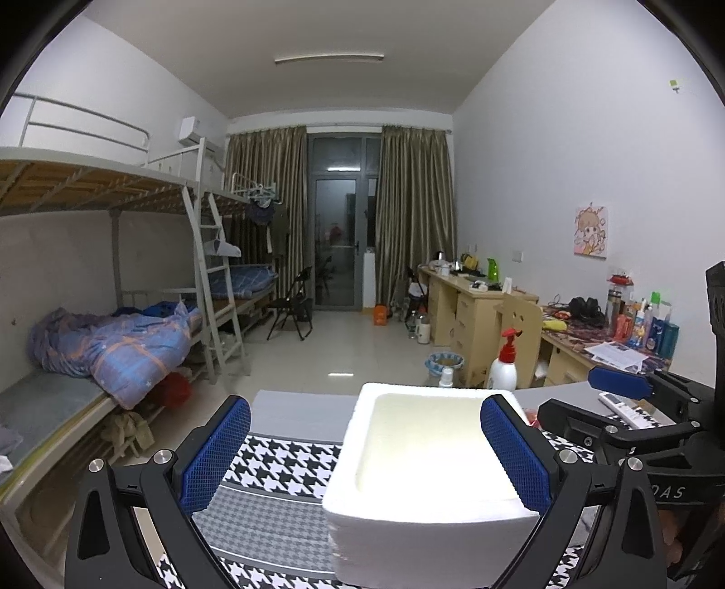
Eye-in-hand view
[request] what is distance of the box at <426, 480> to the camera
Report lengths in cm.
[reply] 28.1 centimetres
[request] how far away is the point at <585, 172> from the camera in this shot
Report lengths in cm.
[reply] 110.4 centimetres
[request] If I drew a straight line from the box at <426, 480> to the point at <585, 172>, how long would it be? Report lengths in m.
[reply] 1.819 metres
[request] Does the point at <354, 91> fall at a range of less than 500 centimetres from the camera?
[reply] yes
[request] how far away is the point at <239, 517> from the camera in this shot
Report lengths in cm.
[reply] 25.2 centimetres
